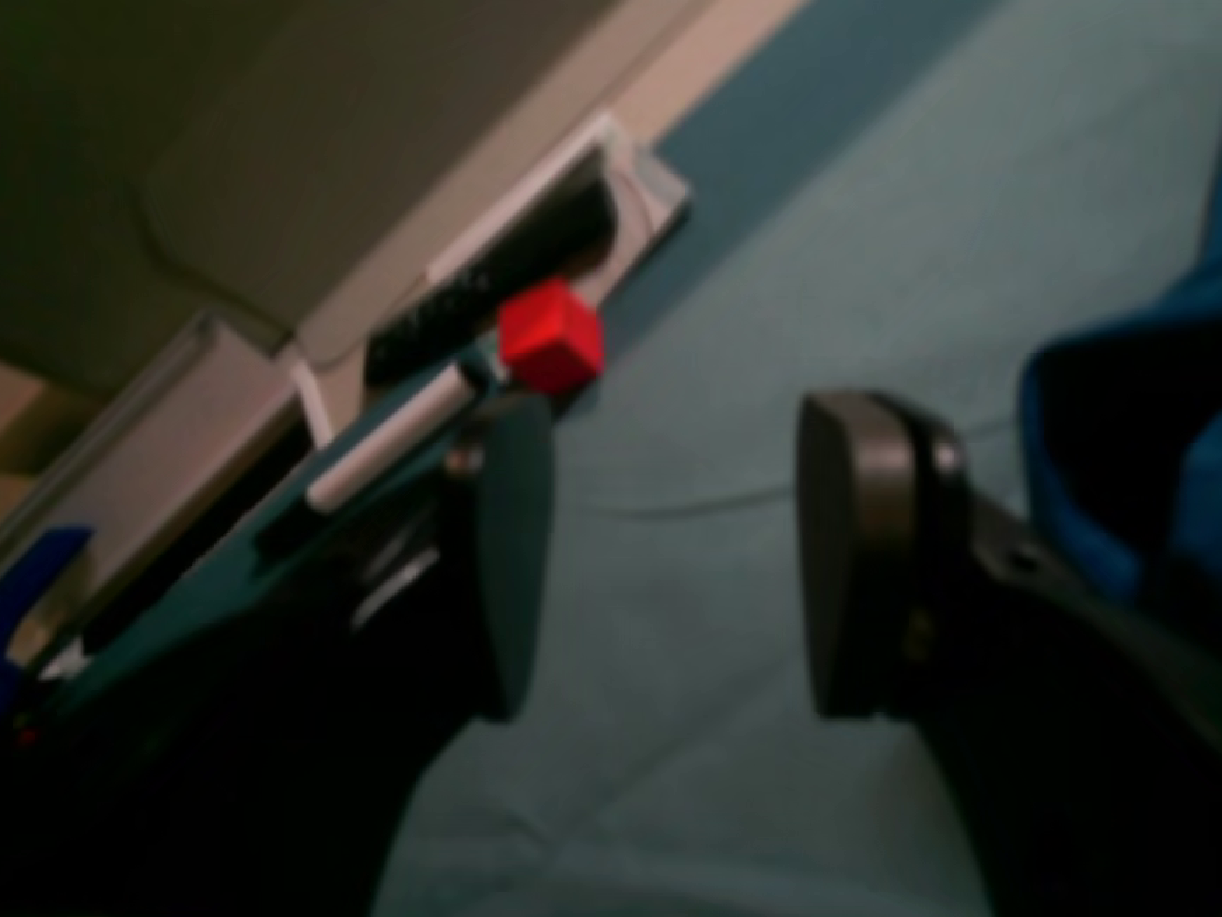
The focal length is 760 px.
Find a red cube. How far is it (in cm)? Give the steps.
Pixel: (551, 333)
Endpoints: (526, 290), (574, 387)
Apparent size = √((574 − 526)² + (387 − 290)²) = 108 px
True size ≈ 4.1 cm
Distance from the camera = focal length × true size ÷ apparent size = 760 × 4.1 ÷ 108 = 28.9 cm
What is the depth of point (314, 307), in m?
0.435
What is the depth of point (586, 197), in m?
0.327
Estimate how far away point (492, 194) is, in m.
0.394
